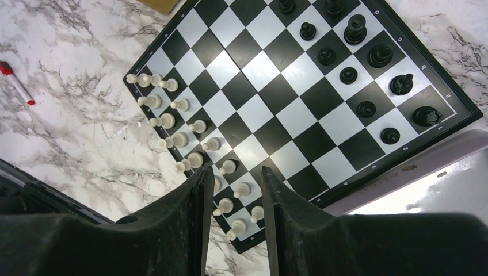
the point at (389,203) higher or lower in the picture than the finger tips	Lower.
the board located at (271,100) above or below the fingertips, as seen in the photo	Above.
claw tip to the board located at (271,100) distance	14 centimetres.
